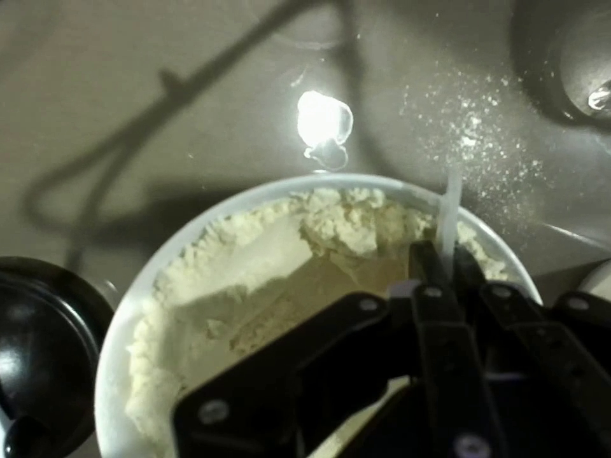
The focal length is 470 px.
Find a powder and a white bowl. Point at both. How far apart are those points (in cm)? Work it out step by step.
Powder: at (332, 234), depth ≈ 17.4 cm
White bowl: at (111, 385), depth ≈ 15.7 cm
Offset in the image plane ≈ 8.9 cm
Depth offset = 17.4 − 15.7 = 1.7 cm
Straight-line distance = √(offset in the image plane² + depth offset²) = √(8.9² + 1.7²) = 9.1 cm
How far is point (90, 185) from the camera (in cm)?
20.9
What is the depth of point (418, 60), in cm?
22.2
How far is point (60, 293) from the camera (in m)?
0.20
